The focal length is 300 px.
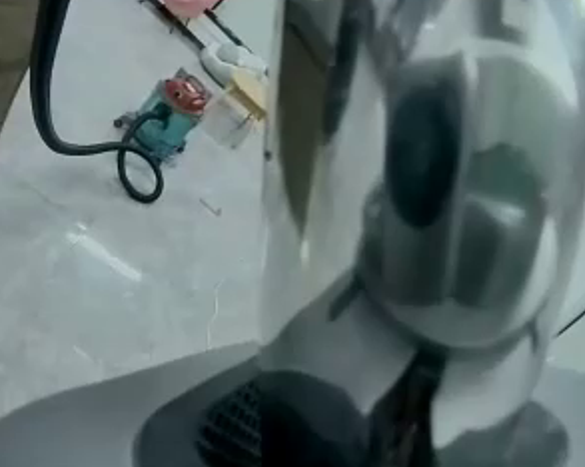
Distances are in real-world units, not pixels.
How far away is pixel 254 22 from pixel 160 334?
14.482 ft

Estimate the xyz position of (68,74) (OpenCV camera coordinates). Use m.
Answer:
(-1.289, -0.834, 1.392)

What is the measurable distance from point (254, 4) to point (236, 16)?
1.041 ft

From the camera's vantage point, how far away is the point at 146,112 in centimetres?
139.7

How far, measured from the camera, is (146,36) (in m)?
2.60

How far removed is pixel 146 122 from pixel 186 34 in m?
3.25

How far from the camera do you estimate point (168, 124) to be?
60.71 inches

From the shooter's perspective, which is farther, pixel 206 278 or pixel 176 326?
pixel 206 278

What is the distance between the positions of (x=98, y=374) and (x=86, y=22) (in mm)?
2446

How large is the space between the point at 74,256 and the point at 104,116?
0.93 m

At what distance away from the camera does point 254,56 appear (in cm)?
375.5

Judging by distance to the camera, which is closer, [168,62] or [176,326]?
[176,326]

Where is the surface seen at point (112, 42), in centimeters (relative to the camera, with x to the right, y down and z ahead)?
(-147.6, -144.0, 197.5)

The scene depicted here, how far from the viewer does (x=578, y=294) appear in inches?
45.21

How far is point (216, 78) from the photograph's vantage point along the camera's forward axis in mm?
3487

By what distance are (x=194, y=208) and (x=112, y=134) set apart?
595mm

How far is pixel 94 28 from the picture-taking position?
6.099 ft

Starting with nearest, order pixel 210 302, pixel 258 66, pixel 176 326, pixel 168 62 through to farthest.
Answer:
pixel 176 326, pixel 210 302, pixel 168 62, pixel 258 66

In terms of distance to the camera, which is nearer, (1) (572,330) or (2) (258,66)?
(1) (572,330)

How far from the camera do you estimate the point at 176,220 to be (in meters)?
1.50

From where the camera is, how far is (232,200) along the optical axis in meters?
2.08

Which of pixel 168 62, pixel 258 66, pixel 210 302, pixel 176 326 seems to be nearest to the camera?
pixel 176 326

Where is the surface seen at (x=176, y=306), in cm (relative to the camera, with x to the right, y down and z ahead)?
(-45.6, 29.0, 118.1)
